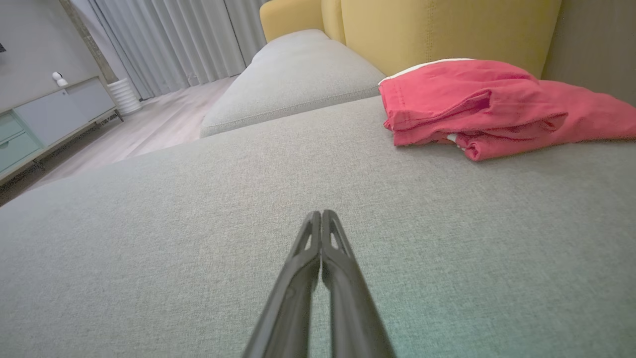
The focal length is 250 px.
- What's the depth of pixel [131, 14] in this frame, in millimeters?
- Roughly 2961 mm
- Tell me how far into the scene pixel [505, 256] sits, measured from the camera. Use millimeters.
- Roughly 158 mm
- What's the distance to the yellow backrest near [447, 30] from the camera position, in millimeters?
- Roughly 492 mm
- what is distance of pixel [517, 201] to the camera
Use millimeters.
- Roughly 186 mm
